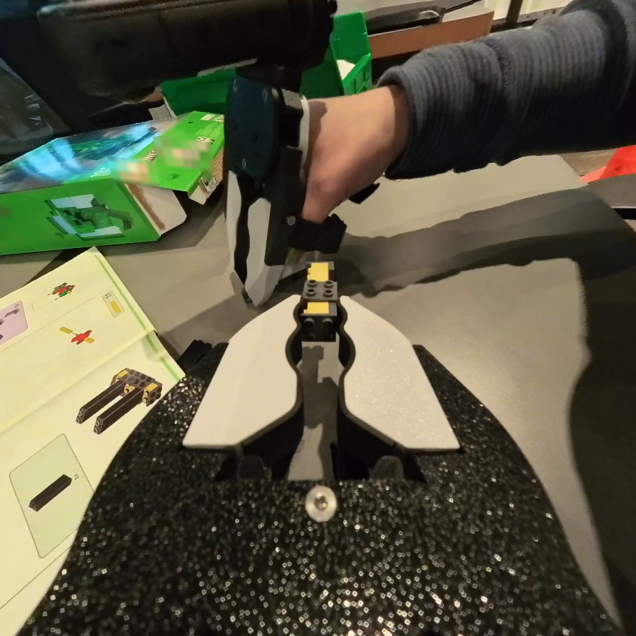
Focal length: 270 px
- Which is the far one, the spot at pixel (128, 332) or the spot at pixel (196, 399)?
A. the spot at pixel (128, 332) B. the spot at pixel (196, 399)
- A
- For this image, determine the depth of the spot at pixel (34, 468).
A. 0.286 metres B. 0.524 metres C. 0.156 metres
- C
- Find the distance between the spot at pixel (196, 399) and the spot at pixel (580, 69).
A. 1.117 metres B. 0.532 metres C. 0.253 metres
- C
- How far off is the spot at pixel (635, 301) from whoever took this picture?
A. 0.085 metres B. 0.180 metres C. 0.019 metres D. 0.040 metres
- B
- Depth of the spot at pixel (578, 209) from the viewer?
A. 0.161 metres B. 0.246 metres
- B
